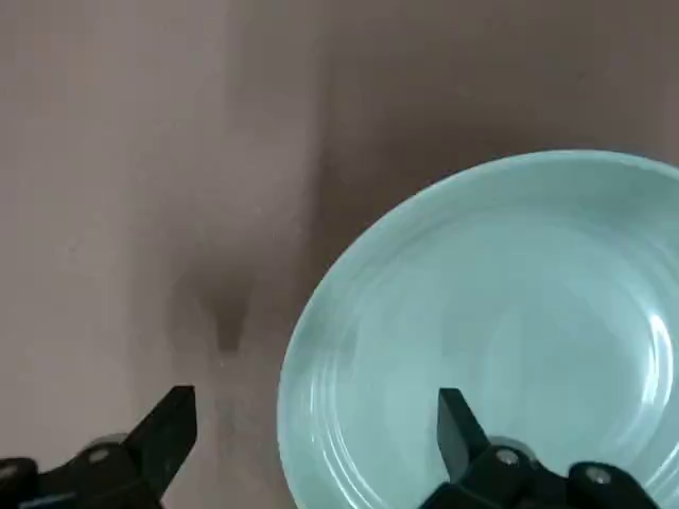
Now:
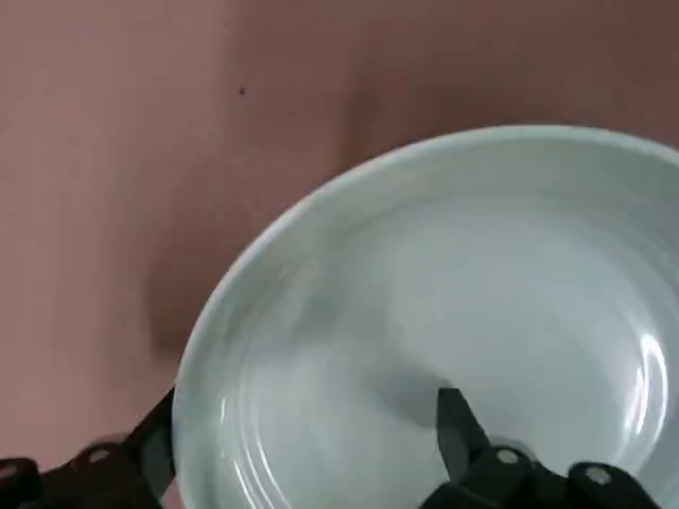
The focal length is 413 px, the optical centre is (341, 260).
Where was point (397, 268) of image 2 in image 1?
[627, 293]
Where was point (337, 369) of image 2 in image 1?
[582, 381]
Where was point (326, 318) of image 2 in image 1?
[571, 340]
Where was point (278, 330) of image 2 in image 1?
[536, 355]
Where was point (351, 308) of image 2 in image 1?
[591, 329]
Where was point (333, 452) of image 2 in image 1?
[582, 452]
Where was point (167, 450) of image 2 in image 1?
on the gripper
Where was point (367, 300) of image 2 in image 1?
[604, 321]
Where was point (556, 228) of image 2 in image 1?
out of view
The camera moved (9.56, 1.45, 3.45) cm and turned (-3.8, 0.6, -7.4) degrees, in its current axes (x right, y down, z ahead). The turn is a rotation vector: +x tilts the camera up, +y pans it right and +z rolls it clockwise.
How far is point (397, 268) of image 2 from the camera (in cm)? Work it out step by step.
In image 1: (627, 293)
Lens distortion: small
Without the rotation = (627, 293) rotated by (3.8, -0.6, 7.4) degrees = (614, 301)
Disparity in x = 614 - 397 = 217 px
Pixels from centre = 614 - 341 = 273 px
Depth = (focal length * move right - pixels from centre * move ahead) / disparity = (413 * 9.56 - 273 * 3.45) / 217 = (3948.28 - 941.85) / 217 = 3006.43 / 217 = 13.9 cm
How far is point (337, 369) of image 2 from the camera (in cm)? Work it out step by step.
In image 1: (582, 381)
Lens distortion: small
Without the rotation = (582, 381) rotated by (3.8, -0.6, 7.4) degrees = (556, 380)
Disparity in x = 556 - 337 = 219 px
Pixels from centre = 556 - 341 = 215 px
Depth = (focal length * move right - pixels from centre * move ahead) / disparity = (413 * 9.56 - 215 * 3.45) / 219 = (3948.28 - 741.75) / 219 = 3206.53 / 219 = 14.6 cm
